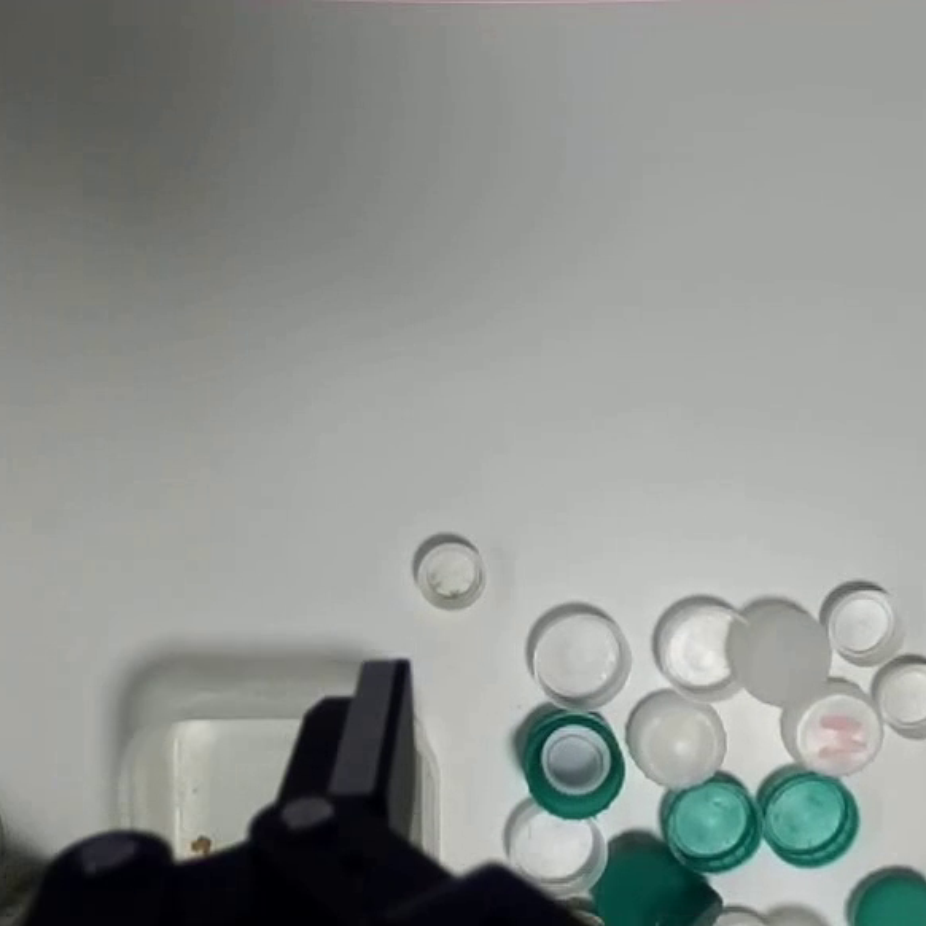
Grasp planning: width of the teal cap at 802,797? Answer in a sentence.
Width-wise, the teal cap at 802,797 comes in at 3.9 centimeters.

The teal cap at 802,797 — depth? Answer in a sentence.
The z-distance from the camera to the teal cap at 802,797 is 47.2 centimeters.

